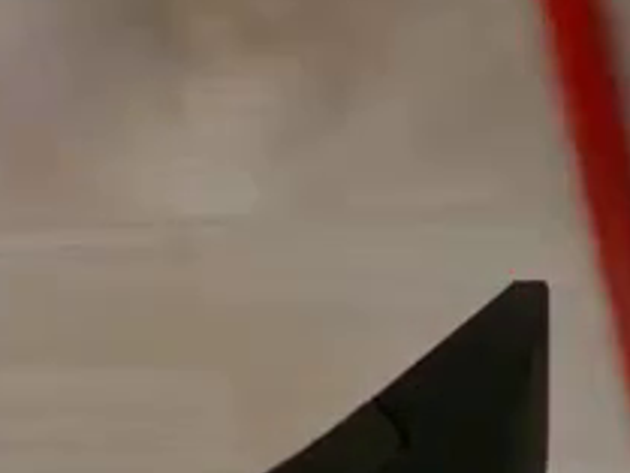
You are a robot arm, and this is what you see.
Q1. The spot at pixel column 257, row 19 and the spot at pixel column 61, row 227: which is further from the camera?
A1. spot at pixel column 61, row 227

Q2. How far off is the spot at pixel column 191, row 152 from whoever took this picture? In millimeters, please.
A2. 138

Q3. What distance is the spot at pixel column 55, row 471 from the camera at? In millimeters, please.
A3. 173

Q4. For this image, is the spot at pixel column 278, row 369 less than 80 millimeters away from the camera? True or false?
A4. false

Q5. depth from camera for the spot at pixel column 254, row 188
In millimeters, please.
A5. 138

